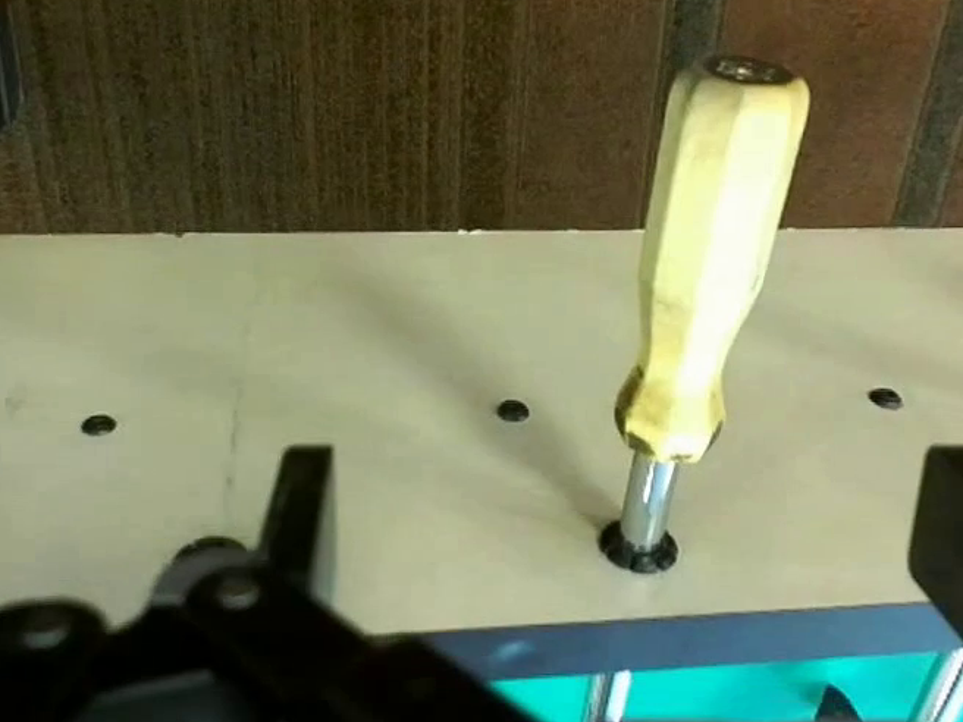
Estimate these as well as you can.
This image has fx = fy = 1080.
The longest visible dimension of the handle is 12.2cm.
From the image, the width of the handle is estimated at 3.4cm.
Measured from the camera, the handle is 27.3cm away.
